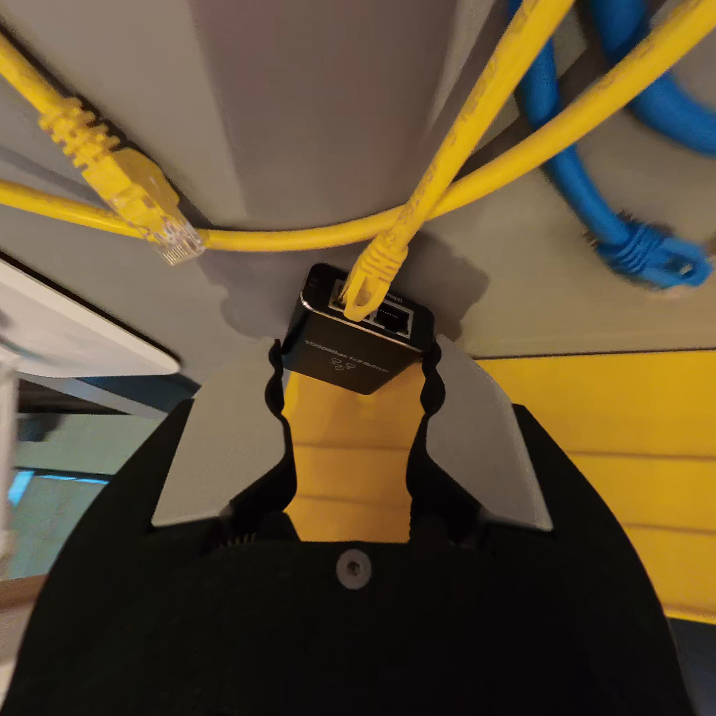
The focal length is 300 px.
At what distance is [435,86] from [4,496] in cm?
25.1

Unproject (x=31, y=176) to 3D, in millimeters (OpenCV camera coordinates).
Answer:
(-97, -54, 89)

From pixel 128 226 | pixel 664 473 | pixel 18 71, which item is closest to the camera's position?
pixel 18 71

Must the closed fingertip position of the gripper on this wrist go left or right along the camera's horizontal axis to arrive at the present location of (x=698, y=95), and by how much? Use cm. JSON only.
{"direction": "right", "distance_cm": 7.0}

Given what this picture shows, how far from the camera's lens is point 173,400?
0.984 ft

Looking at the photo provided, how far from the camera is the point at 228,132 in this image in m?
0.07

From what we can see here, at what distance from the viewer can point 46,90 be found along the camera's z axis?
0.205 ft

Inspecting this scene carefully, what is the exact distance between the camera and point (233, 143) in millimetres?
76

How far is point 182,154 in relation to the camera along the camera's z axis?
0.261 feet

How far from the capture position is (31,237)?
0.11 m

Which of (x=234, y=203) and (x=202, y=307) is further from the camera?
(x=202, y=307)

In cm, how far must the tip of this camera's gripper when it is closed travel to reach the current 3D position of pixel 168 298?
8.9

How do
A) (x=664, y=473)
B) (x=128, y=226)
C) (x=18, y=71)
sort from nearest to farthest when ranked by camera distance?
(x=18, y=71) → (x=128, y=226) → (x=664, y=473)

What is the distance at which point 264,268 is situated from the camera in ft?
0.39

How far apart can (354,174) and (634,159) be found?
0.221 feet

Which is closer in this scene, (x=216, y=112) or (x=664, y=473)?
(x=216, y=112)

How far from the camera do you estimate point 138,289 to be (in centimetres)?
13.6

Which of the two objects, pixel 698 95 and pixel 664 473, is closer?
pixel 698 95

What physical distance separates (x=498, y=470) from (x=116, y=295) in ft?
0.56

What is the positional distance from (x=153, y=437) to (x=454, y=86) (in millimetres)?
106

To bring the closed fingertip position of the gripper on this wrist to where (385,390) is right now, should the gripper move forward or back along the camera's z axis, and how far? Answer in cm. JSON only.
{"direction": "forward", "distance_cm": 2.2}

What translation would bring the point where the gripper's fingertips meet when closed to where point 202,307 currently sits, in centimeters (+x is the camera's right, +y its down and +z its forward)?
(-7.4, -1.6, 0.1)

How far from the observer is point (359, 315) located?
100 mm

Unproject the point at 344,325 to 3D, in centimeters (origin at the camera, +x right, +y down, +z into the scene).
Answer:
(-0.5, -1.1, 10.4)

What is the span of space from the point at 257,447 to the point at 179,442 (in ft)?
0.07

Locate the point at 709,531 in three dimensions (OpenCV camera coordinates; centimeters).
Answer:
(12.3, 6.0, 10.5)

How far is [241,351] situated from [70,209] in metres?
0.11
